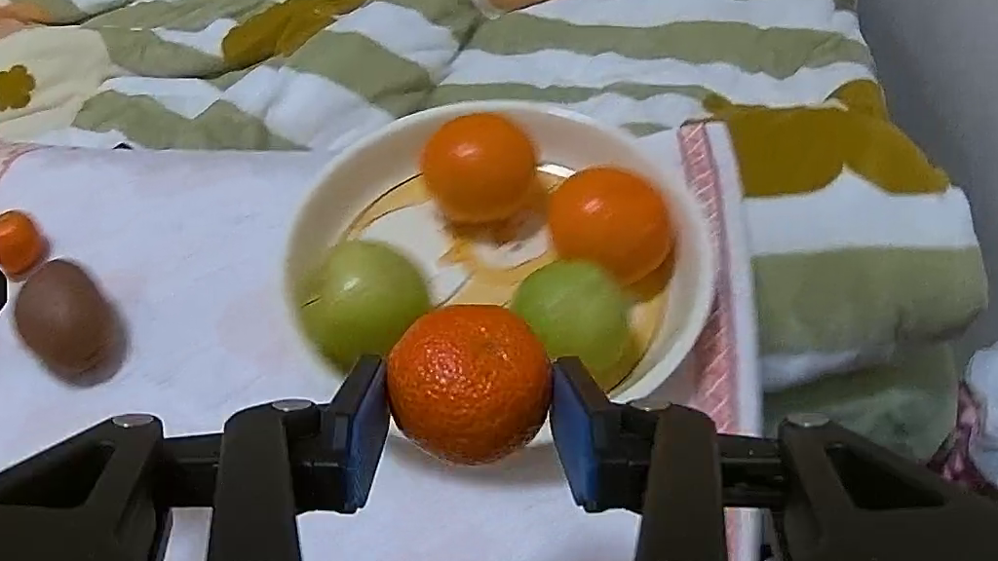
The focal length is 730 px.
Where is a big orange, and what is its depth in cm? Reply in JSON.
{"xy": [467, 368], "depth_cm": 12.8}
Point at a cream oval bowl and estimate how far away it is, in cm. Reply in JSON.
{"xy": [570, 139], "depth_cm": 38.5}
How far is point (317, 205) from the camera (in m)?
0.36
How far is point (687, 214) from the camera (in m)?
0.33
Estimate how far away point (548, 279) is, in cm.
29.3
